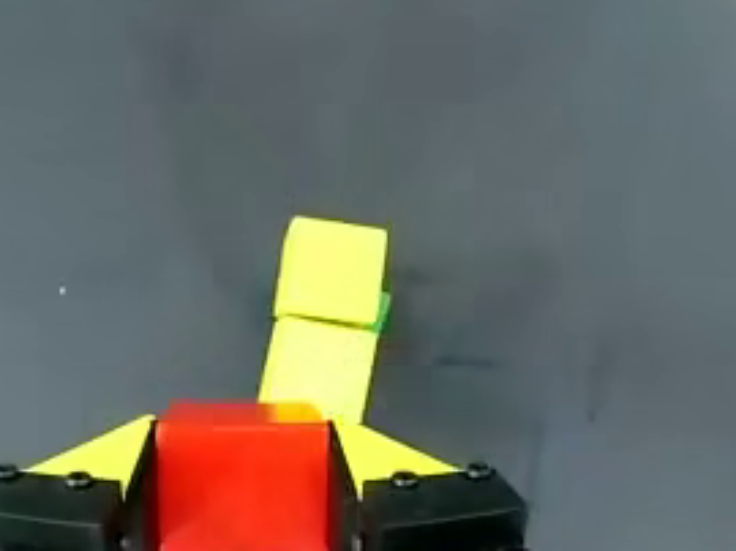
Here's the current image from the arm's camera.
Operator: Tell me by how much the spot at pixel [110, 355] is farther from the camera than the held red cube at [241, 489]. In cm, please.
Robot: approximately 14 centimetres
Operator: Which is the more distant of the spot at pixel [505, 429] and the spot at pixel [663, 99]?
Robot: the spot at pixel [663, 99]
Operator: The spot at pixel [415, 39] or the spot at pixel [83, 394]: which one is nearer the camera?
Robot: the spot at pixel [83, 394]
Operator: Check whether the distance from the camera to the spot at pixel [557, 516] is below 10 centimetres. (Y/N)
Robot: N
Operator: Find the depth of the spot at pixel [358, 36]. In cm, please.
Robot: approximately 29 centimetres
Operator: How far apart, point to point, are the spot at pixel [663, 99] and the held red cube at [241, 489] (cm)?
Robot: approximately 35 centimetres
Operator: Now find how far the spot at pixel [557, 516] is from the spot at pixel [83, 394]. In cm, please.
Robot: approximately 24 centimetres
